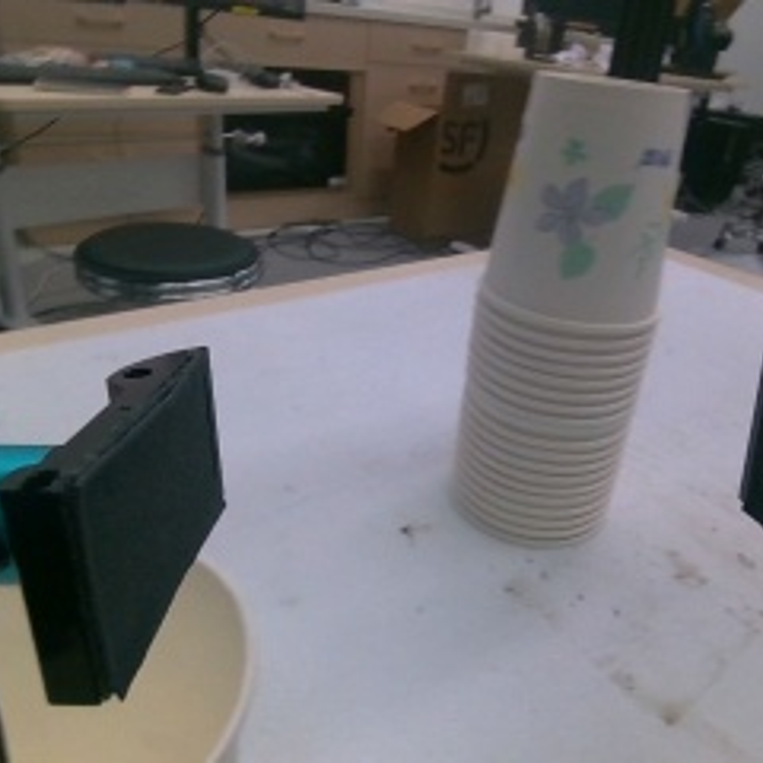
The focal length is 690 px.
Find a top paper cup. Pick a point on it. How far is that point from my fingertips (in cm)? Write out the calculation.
Where the fingertips would meet: at (478, 426), depth ≈ 11.4 cm
Top paper cup: at (586, 211), depth ≈ 23.1 cm
Forward = object depth − fingertip depth = 23.1 − 11.4 = 11.7 cm
Right of the fingertips ≈ 4.6 cm
Down from the fingertips ≈ -6.4 cm
Distance = √(forward² + right² + down²) = √(11.7² + 4.6² + (-6.4)²) = 14.1 cm
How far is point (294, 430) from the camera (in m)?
0.351
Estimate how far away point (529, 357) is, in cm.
25.5
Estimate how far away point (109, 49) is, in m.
2.197
